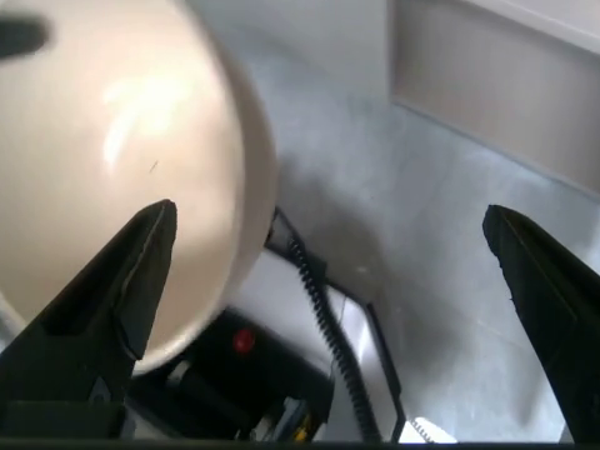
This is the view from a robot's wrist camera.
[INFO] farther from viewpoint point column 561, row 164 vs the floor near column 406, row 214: The floor near column 406, row 214
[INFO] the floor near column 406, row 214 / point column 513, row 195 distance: 183mm
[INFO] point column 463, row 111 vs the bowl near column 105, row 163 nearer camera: The bowl near column 105, row 163
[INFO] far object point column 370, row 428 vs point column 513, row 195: Point column 513, row 195
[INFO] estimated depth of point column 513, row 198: 707mm
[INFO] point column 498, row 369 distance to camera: 697mm
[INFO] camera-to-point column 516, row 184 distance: 706mm
